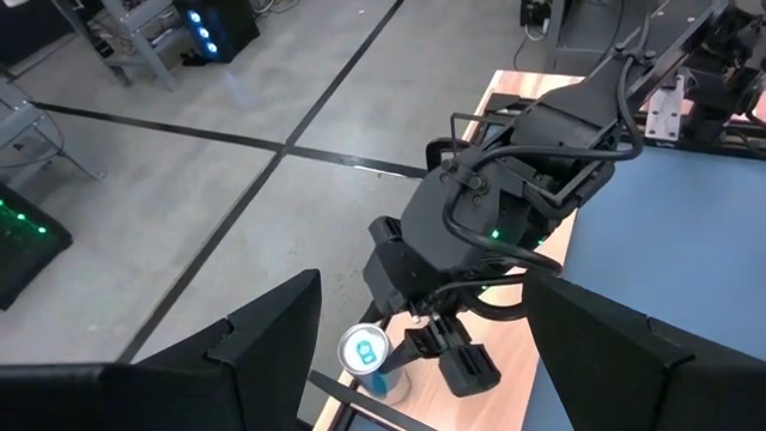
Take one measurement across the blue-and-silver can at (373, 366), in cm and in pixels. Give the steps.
Real size ≈ 4.5 cm
Opposite edges: (359, 381), (392, 348)
Size in pixels = √((392 − 359)² + (381 − 348)²) = 47 px
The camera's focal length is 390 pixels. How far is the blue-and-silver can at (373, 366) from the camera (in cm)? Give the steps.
Depth = focal length × real size / size in pixels = 390 × 4.5 / 47 = 37.3 cm
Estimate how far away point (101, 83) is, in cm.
335.2
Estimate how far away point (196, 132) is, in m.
2.575
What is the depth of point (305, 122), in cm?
239.8
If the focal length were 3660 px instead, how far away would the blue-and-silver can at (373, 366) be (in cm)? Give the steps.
Depth = focal length × real size / size in pixels = 3660 × 4.5 / 47 = 350.4 cm
